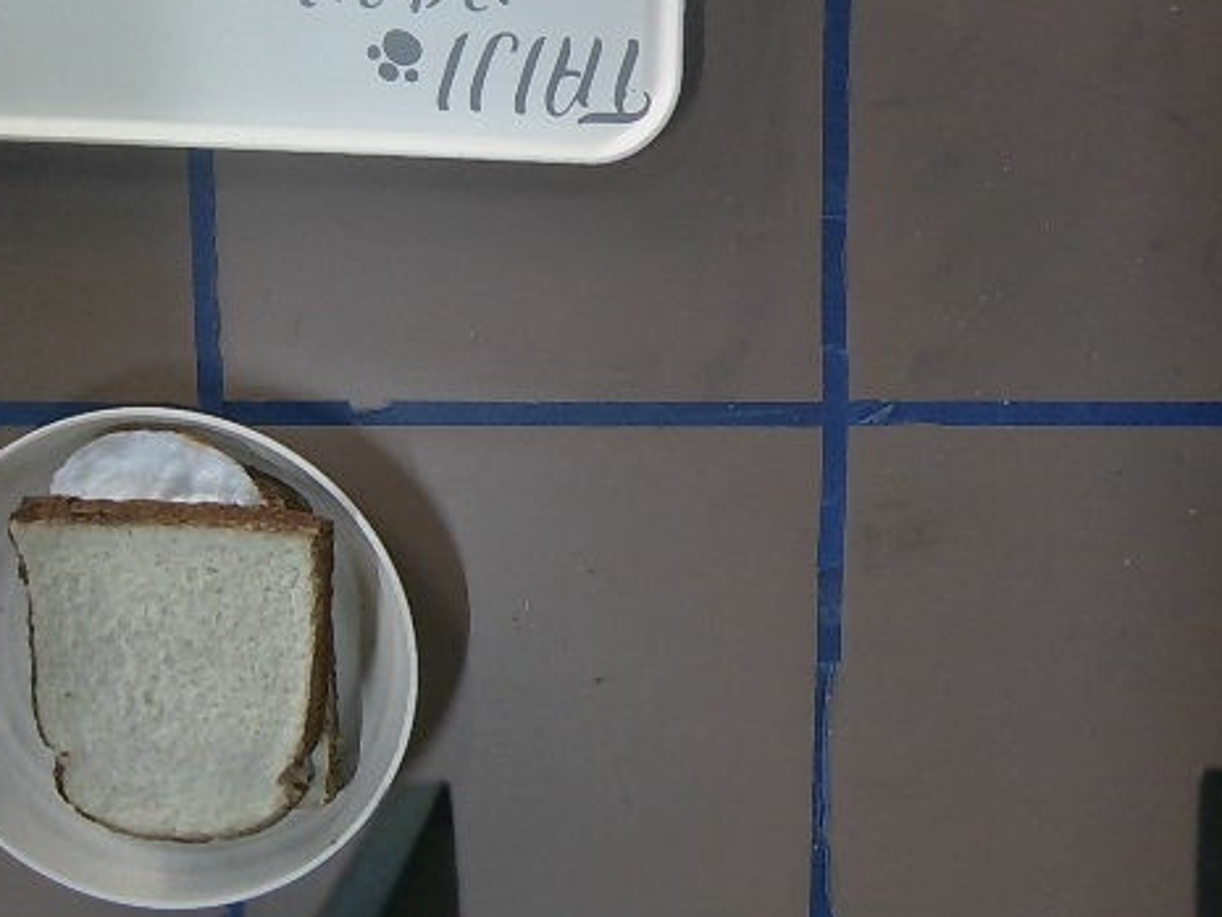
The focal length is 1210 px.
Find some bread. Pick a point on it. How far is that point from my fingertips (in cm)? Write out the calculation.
Where the fingertips would meet: pixel (820, 811), depth: about 16.0 cm
Bread: pixel (177, 613), depth: about 44.8 cm
Forward = object depth - fingertip depth = 44.8 - 16.0 = 28.8 cm
Right of the fingertips: about -21.8 cm
Down from the fingertips: about 3.6 cm
Distance = sqrt(forward^2 + right^2 + down^2) = sqrt(28.8^2 + (-21.8)^2 + 3.6^2) = 36.3 cm
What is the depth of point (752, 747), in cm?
49.8
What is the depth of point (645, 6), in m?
0.46
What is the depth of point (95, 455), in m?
0.46
